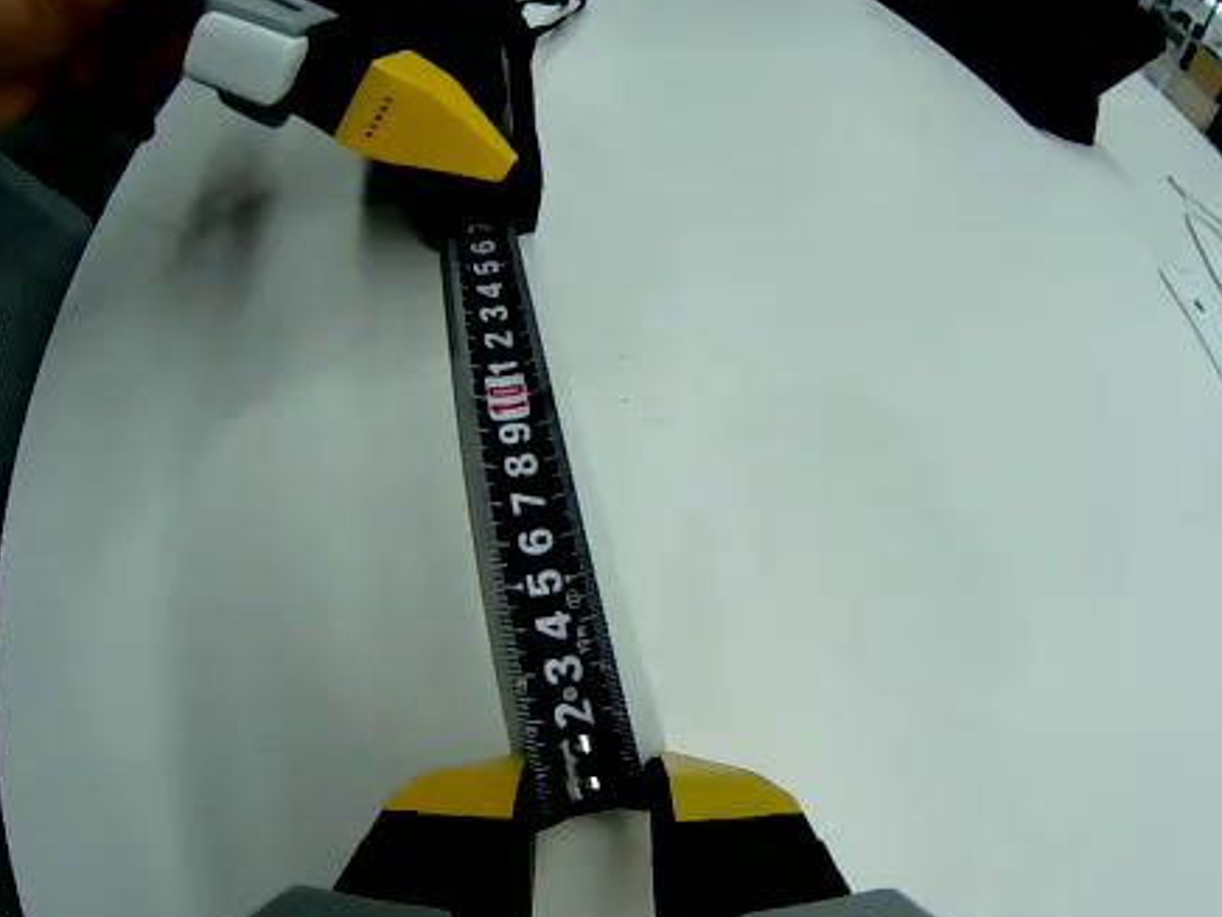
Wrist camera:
| width across the tape measure at (536, 573) | 2.6 cm |
